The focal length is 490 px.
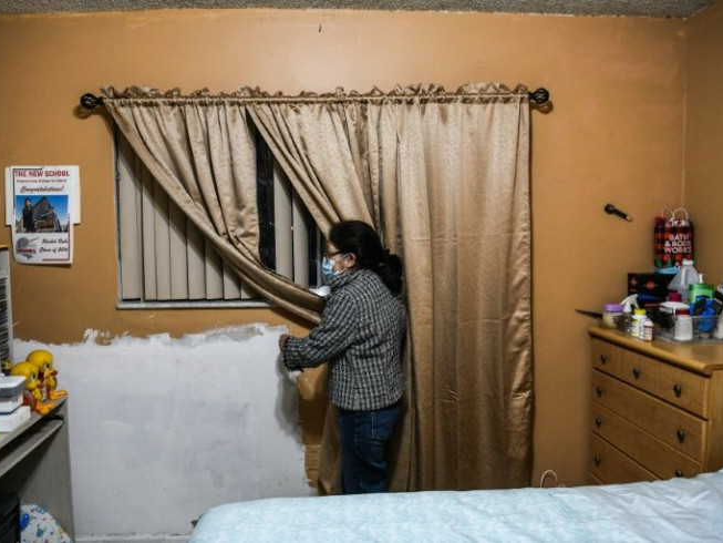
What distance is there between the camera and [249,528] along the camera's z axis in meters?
1.22

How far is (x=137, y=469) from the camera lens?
2.35 m

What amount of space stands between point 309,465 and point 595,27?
253 cm

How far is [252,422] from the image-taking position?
2.38m

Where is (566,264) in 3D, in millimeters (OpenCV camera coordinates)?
(1009, -36, 2475)

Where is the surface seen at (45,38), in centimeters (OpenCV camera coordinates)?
(-147, -109, 226)

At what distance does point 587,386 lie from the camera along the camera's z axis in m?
2.52

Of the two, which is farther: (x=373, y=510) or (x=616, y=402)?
(x=616, y=402)

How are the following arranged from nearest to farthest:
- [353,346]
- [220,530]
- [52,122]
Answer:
[220,530] < [353,346] < [52,122]

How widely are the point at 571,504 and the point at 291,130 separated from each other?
1.78 metres

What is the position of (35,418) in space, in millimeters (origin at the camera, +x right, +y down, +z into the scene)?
(-1294, 583, 1918)

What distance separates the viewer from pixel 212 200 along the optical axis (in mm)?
2221

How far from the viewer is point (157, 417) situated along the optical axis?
2.35 metres

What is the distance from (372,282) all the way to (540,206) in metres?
1.04

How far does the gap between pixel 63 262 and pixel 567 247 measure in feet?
8.01

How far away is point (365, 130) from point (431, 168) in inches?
13.8

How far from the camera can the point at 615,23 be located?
243 cm

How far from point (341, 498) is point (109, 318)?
1.56 m

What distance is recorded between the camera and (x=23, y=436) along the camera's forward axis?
2.02m

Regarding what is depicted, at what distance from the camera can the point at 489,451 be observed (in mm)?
2361

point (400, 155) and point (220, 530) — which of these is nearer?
point (220, 530)

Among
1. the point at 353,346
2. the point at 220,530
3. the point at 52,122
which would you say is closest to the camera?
the point at 220,530
